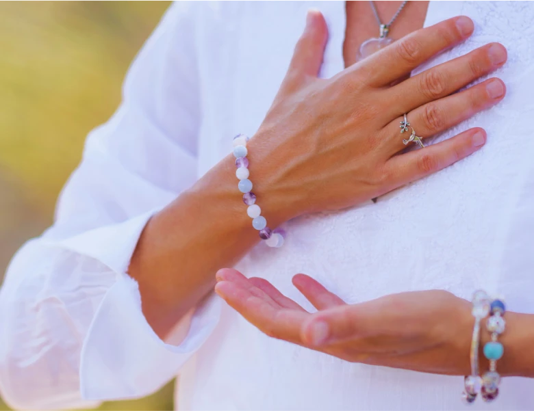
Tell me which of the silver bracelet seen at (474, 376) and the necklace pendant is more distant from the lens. necklace pendant
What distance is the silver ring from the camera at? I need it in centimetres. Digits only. 59.9
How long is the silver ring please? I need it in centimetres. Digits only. 2.4
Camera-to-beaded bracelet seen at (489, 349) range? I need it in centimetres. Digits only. 50.5
